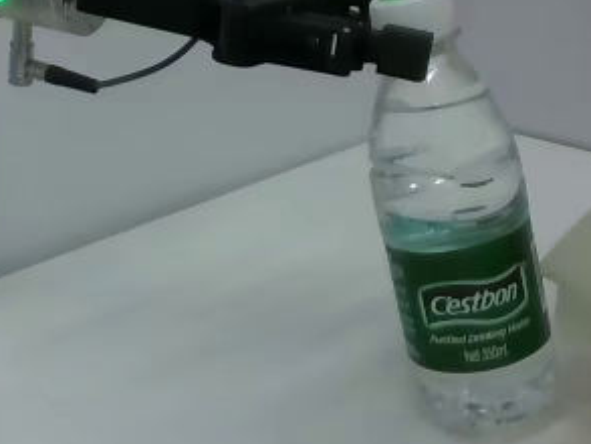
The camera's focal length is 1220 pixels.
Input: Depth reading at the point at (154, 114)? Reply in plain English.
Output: About 91.7 centimetres from the camera.
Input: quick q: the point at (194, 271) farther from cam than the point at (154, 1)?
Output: Yes.
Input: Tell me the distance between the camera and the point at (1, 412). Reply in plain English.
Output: 66.6 centimetres.
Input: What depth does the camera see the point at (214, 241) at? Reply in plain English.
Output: I'd say 85.0 centimetres.
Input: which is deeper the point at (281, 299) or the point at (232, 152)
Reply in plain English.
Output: I think the point at (232, 152).
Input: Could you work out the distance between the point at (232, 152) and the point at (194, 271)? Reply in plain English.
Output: Somewhere around 17.0 centimetres.
